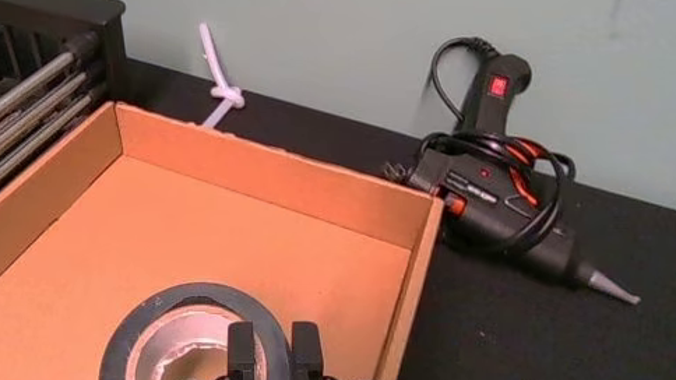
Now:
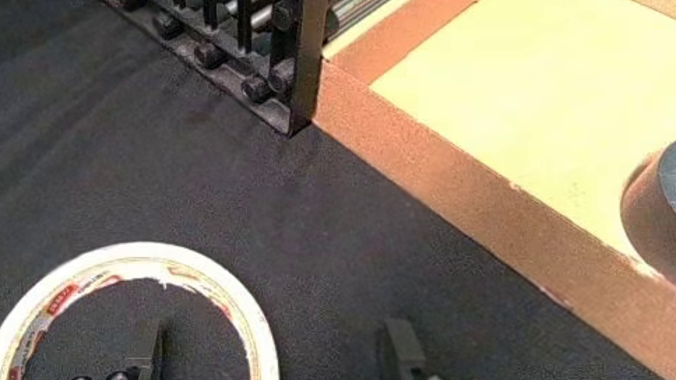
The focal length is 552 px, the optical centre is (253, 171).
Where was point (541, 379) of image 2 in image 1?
out of view
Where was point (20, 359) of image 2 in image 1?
out of view
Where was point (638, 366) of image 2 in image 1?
out of view
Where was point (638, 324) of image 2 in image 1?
out of view
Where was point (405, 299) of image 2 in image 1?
out of view
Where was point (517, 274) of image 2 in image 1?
out of view
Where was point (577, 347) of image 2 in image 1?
out of view
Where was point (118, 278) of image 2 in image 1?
out of view
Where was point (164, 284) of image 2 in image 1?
out of view
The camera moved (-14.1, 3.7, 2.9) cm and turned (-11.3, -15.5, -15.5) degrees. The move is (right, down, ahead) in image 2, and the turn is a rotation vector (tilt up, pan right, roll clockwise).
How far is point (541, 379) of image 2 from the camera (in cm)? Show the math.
Same point in image 1: out of view, so can't triangulate
Depth: about 17.5 cm
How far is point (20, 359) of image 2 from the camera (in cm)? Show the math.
Same point in image 1: out of view, so can't triangulate
Depth: about 17.6 cm
